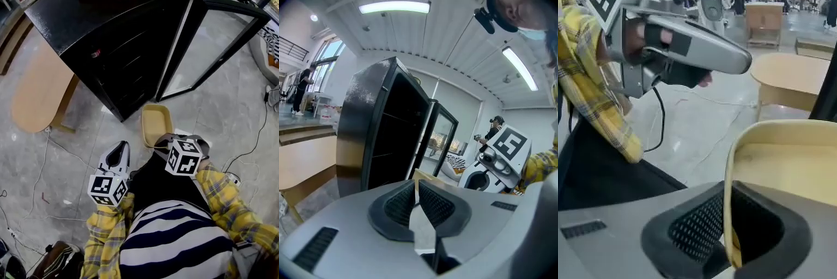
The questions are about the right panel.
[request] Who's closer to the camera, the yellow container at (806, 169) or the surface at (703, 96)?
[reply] Pretty sure it's the yellow container at (806, 169).
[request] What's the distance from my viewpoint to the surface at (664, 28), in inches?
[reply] It's 4.3 in away.
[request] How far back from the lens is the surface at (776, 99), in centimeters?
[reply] Roughly 63.4 cm from the viewpoint.
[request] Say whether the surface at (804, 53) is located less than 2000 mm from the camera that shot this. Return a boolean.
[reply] true
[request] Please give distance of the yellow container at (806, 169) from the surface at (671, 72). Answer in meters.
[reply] Straight line: 0.201 m.
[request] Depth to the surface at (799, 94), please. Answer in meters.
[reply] Roughly 0.531 m.
